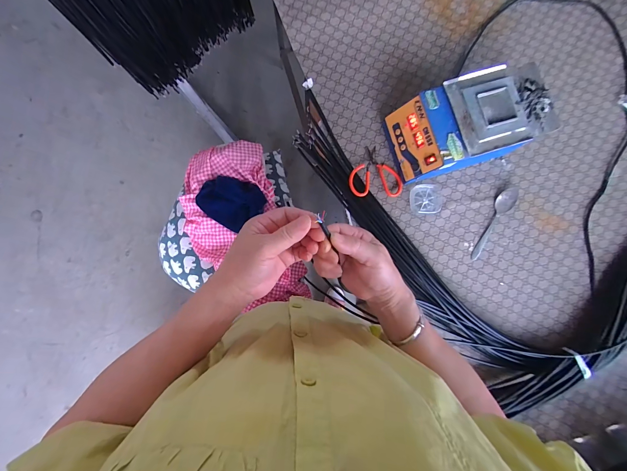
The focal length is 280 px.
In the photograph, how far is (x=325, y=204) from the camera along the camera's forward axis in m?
1.154

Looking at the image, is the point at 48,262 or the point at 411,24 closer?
the point at 411,24

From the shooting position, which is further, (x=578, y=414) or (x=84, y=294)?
(x=84, y=294)

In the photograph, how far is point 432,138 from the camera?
0.480m

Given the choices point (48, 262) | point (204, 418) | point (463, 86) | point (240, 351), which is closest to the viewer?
point (204, 418)

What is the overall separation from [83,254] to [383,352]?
1306 millimetres

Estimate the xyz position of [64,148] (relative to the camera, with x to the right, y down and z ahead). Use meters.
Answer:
(-1.046, -0.365, 1.169)

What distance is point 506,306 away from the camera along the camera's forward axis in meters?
0.523

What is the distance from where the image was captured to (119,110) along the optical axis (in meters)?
1.188

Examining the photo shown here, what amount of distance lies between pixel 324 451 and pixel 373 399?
0.052 meters

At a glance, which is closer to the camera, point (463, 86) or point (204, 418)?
point (204, 418)

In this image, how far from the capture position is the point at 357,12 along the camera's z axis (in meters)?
0.561

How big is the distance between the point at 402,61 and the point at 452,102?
16.5cm

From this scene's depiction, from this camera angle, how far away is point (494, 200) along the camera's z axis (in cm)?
53.7

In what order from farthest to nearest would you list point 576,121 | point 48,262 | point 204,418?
point 48,262 → point 576,121 → point 204,418

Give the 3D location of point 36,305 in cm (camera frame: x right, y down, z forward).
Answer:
(-106.1, 26.9, 106.7)

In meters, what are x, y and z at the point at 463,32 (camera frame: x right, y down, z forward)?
(0.298, -0.403, 0.552)

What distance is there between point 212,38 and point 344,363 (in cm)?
97.2

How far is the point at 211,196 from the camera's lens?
1.914 feet

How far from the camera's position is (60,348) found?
1051 millimetres

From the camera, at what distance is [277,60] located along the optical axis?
117.7cm

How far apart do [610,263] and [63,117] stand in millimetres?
1810

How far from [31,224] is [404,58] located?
1.469 m
